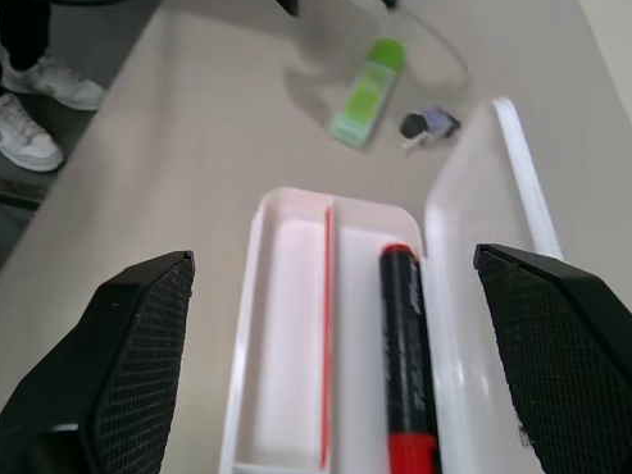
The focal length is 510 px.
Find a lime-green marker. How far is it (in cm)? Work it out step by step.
Pixel: (353, 123)
Opposite edges: (353, 83), (386, 100)
Span in the image = sqrt((386 - 353)^2 + (100 - 83)^2) = 37 px
Real span ≈ 2.5 cm
Distance = focal length * real span / span in the image = 510 * 2.5 / 37 = 34.5 cm
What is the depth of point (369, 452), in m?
0.217
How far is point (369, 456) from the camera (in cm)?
21.7
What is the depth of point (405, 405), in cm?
21.1
